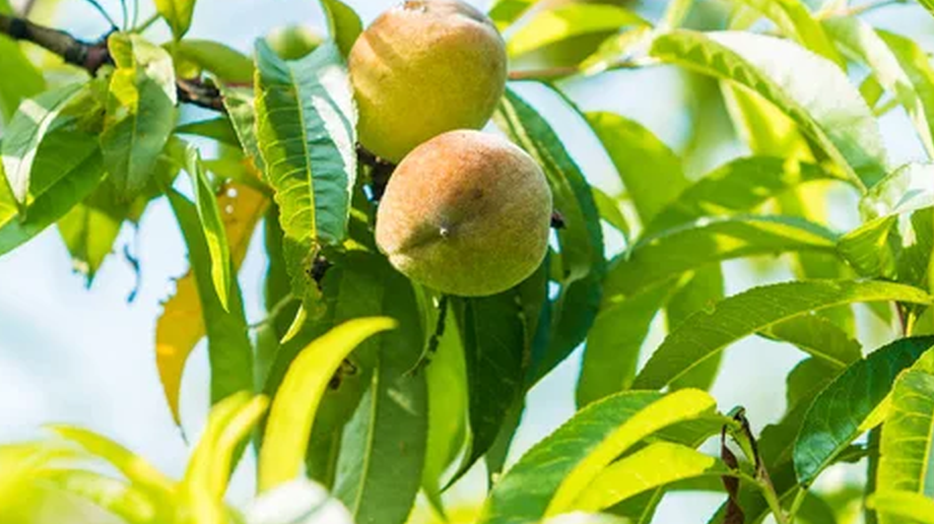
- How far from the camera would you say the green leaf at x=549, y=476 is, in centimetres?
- Its depth is about 62.8 centimetres.
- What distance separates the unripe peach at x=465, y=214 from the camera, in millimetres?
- I'd say 740 millimetres.
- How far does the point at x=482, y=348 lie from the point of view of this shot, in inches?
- Roughly 31.6 inches from the viewpoint.
